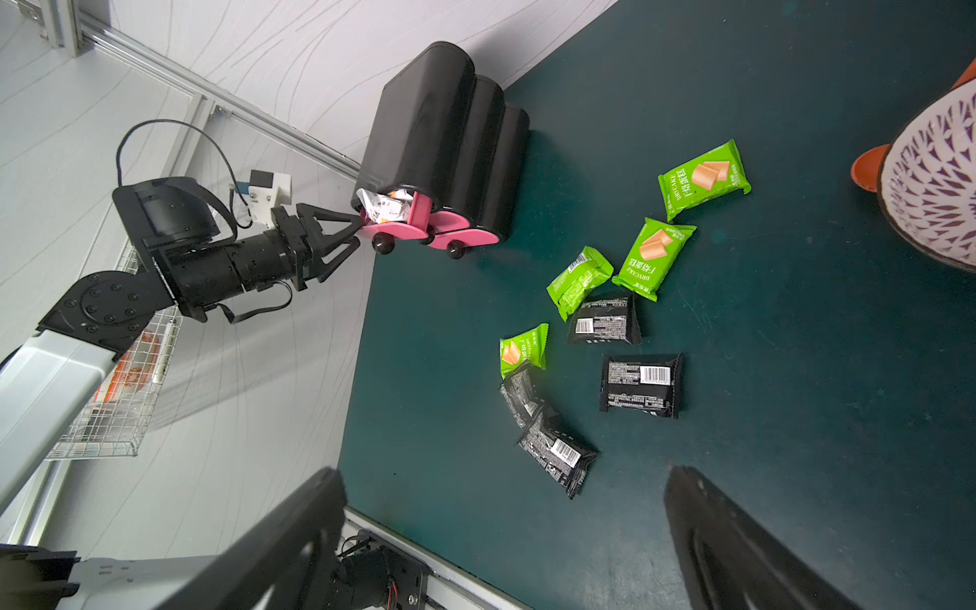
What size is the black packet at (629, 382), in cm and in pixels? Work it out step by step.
Physical size ≈ 7.1 cm
Endpoints: (601, 381), (680, 386)
Size in pixels = sqrt((680 - 601)^2 + (386 - 381)^2) = 79 px
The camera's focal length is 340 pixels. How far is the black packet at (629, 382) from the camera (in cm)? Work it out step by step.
Depth = focal length * physical size / size in pixels = 340 * 7.1 / 79 = 30.6 cm
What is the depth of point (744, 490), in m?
0.265
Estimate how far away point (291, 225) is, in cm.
40.6
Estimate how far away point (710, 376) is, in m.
0.300
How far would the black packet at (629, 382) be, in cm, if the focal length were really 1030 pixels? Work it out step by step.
Depth = focal length * physical size / size in pixels = 1030 * 7.1 / 79 = 92.6 cm
